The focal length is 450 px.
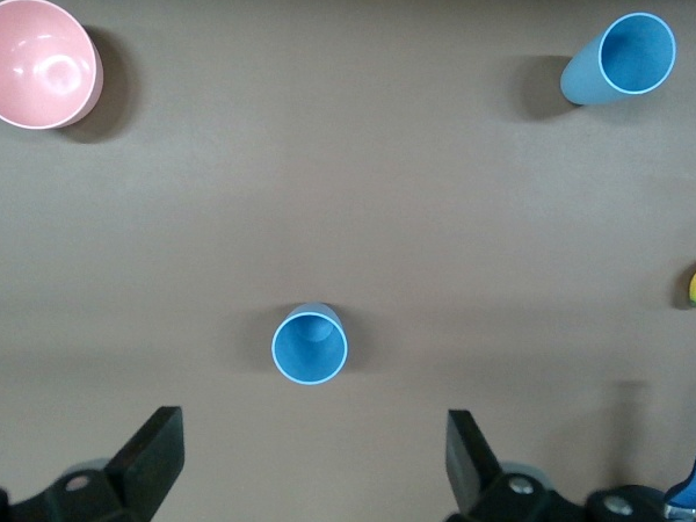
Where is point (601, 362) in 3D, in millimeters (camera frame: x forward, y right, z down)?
(584, 332, 133)

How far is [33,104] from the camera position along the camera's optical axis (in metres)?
0.52

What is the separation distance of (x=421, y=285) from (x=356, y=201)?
0.13 metres

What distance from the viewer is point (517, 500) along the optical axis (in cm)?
9.9

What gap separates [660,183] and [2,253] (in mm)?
826

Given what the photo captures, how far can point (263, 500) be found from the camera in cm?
60.2

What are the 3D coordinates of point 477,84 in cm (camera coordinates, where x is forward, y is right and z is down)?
(53.7, 15.6, -21.3)

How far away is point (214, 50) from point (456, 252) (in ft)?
1.25

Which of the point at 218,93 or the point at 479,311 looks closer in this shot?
the point at 218,93

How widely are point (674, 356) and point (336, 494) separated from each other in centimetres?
48.3

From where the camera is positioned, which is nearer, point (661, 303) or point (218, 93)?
point (218, 93)

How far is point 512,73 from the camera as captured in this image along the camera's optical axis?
0.54 metres

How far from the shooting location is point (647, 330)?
58.0 cm

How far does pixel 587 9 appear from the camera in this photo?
528mm

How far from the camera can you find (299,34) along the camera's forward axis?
0.53 metres

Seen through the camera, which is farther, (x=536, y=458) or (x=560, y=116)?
(x=536, y=458)

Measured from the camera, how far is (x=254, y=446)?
0.59 meters

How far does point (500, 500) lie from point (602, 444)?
0.62m

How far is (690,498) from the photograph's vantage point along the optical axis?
1.685 feet

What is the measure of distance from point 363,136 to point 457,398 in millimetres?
357

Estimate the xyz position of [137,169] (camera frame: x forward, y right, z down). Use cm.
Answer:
(54.3, -25.6, -11.1)
